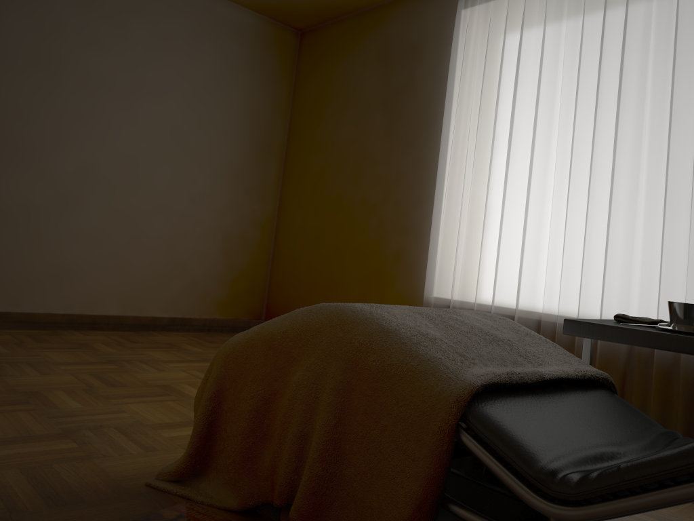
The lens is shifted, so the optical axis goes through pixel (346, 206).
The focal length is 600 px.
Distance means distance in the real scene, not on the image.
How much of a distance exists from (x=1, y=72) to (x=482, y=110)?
2.80m

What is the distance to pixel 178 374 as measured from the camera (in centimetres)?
282

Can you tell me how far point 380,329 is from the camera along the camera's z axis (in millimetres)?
1185

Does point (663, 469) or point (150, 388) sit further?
point (150, 388)

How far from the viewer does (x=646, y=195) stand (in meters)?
2.63

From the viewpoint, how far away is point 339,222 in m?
4.25

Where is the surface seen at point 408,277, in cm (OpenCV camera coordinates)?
(38, 44, 369)

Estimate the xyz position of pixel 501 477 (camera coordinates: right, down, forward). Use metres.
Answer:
(0.24, 0.42, 0.94)

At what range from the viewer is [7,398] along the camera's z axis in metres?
2.09

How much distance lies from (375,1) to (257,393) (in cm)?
344

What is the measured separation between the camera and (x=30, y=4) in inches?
142

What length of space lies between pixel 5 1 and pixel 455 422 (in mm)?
3693

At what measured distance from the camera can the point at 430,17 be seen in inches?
153

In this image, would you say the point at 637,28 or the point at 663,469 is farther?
the point at 637,28

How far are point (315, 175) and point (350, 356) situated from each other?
3.39 m

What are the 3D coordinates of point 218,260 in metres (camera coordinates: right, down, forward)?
(-0.96, 0.41, 4.47)

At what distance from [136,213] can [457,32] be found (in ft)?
7.87

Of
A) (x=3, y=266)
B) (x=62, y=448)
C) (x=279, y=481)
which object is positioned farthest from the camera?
(x=3, y=266)

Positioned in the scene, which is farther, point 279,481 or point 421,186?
point 421,186

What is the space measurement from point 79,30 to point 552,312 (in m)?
3.27

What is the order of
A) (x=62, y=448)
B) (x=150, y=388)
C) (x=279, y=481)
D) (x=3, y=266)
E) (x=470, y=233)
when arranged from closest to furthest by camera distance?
(x=279, y=481)
(x=62, y=448)
(x=150, y=388)
(x=470, y=233)
(x=3, y=266)

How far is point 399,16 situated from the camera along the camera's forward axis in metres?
4.11

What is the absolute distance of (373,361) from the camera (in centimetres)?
115
